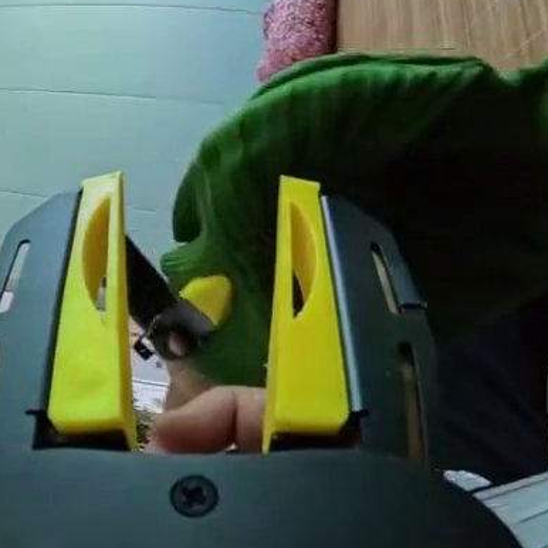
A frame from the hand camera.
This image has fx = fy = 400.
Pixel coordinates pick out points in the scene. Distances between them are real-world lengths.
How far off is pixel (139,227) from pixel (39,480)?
1908 millimeters
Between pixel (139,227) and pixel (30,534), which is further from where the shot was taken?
pixel (139,227)
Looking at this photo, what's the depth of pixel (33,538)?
42 millimeters
